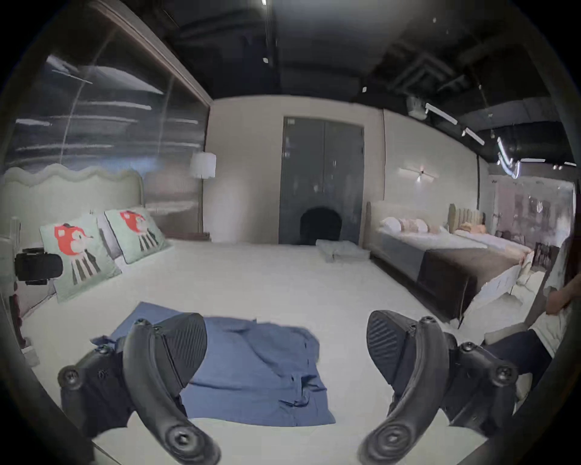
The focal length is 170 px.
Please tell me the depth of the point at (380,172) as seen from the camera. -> Estimated at 2.75 m.
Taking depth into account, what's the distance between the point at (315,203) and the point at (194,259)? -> 2.27 m or so.
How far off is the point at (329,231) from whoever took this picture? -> About 1.92 m.
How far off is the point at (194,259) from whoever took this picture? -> 0.91 m, roughly.
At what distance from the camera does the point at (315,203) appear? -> Depth: 2.85 m.
